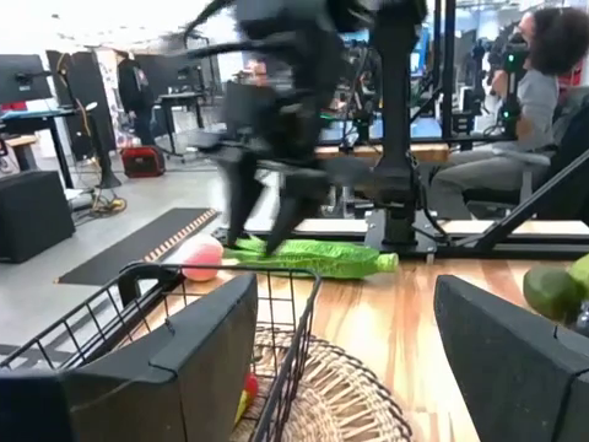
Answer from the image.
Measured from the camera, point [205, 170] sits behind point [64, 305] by 283 cm.
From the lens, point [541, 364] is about 6 cm away.
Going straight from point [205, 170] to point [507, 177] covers 422 cm.
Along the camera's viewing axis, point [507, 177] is 146 cm out.
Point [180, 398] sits 6 cm from the camera.
